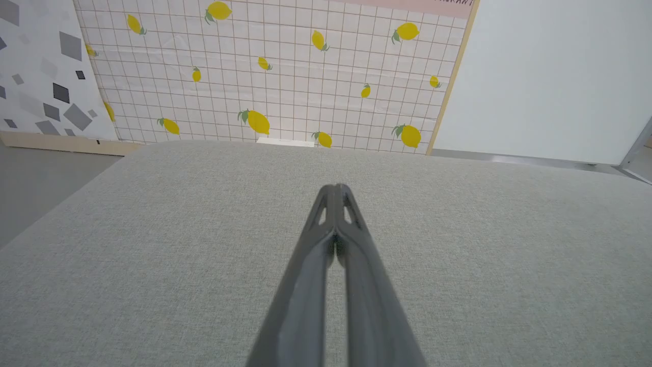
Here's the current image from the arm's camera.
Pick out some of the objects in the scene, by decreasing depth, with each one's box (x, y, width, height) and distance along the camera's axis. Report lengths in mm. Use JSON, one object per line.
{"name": "white board", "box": [433, 0, 219, 165], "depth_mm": 997}
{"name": "lemon print backdrop board", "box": [75, 0, 398, 154], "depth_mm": 834}

